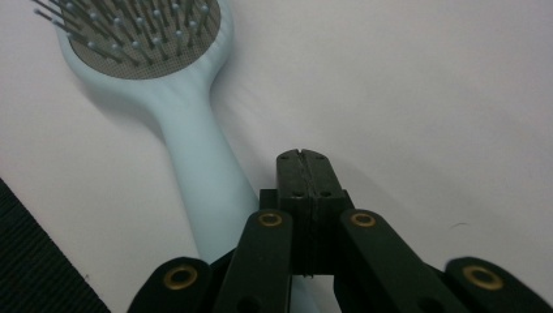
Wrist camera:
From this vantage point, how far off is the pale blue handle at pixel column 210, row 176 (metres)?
0.126 metres

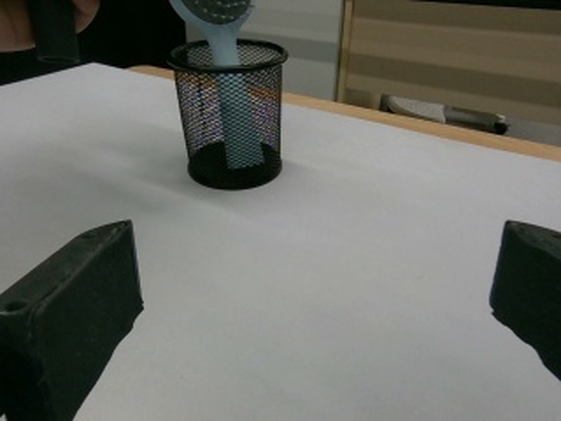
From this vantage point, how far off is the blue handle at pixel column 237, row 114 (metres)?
0.275 metres

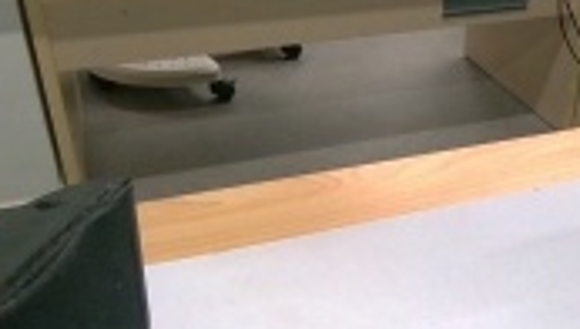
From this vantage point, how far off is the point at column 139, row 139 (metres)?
1.854 metres

